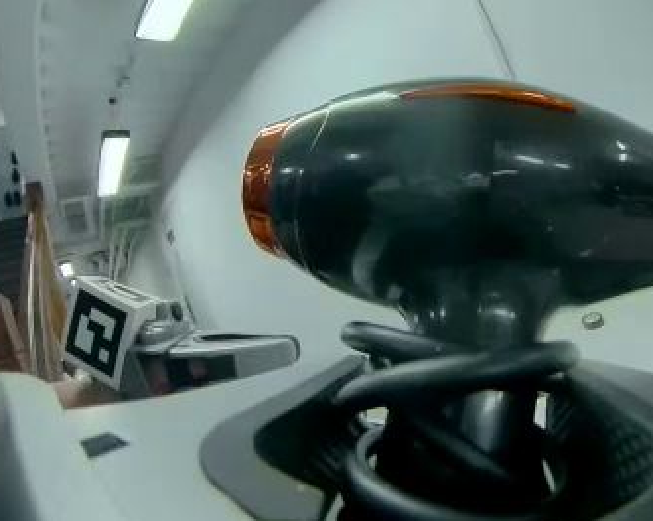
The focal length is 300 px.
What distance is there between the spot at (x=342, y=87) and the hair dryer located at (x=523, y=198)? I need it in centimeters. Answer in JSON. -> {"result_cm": 122.6}
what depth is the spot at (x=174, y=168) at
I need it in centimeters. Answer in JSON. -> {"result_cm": 272.1}
